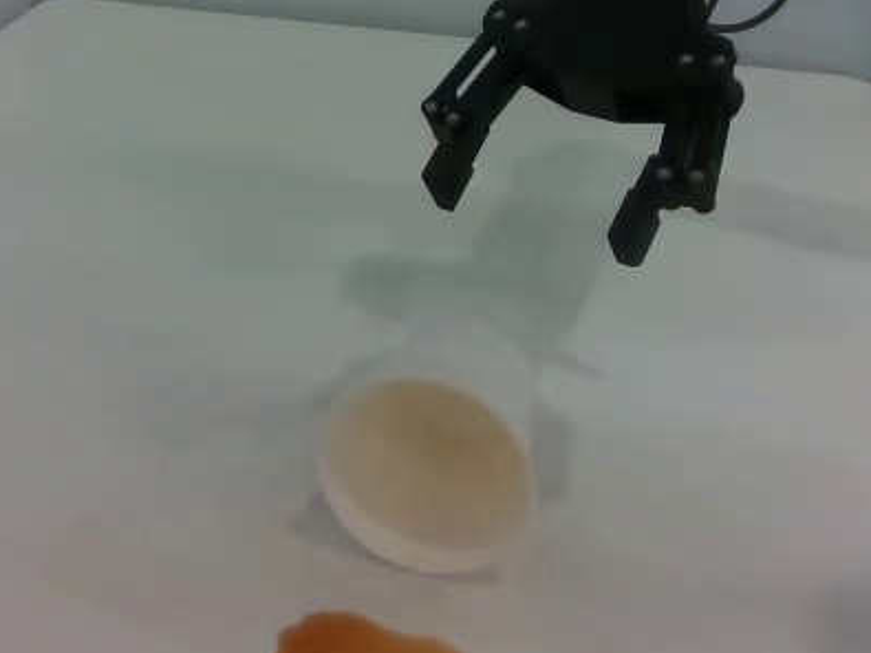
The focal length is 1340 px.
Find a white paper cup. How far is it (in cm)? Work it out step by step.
Position in the image: (426, 453)
Edges: (323, 446), (528, 446)
Size in the image = 528 - 323 = 205 px
Actual size ≈ 7.7 cm
Depth = focal length · actual size / size in the image = 1340 · 7.7 / 205 = 50.3 cm
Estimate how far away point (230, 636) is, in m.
0.421
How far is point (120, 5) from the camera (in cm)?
98.5
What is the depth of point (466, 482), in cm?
49.6
